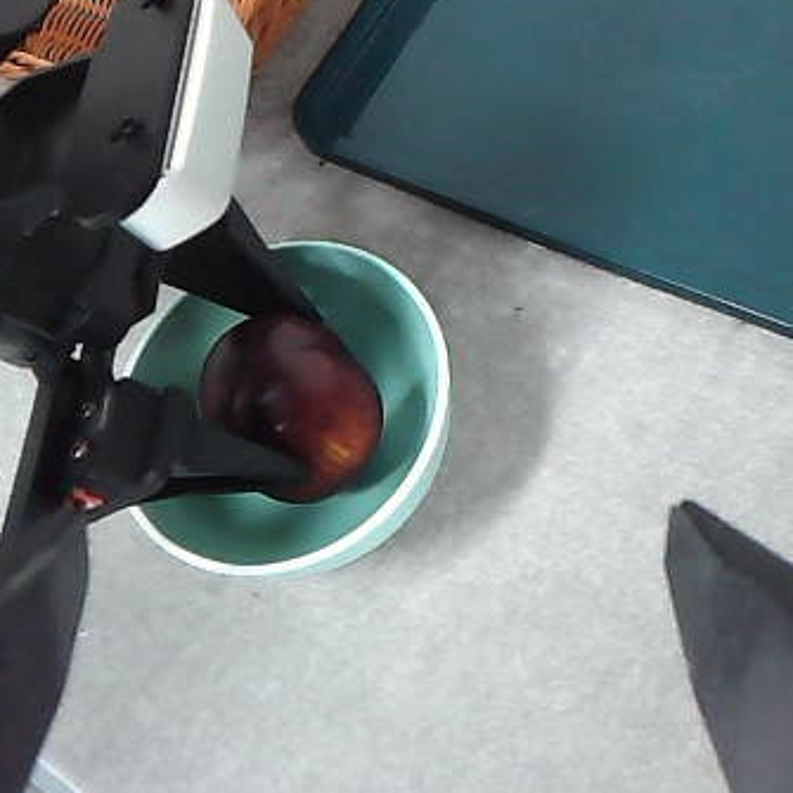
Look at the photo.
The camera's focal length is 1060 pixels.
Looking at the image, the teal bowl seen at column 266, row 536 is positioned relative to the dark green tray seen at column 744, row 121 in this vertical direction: down.
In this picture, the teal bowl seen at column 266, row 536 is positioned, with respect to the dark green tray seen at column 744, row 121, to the left.
